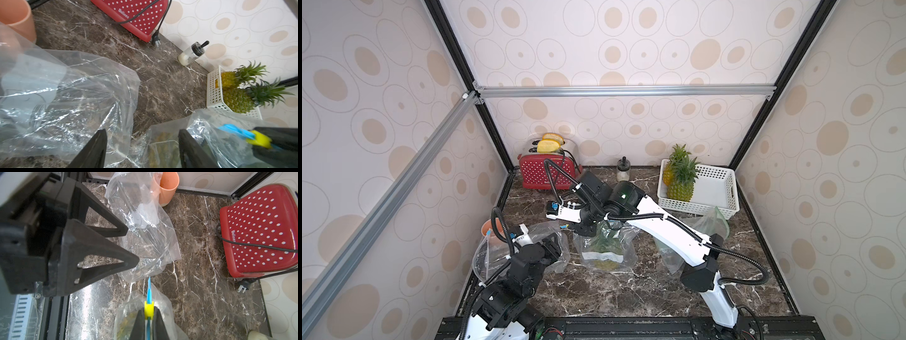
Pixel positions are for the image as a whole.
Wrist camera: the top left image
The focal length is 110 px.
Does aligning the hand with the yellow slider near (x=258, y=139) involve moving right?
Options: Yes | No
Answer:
Yes
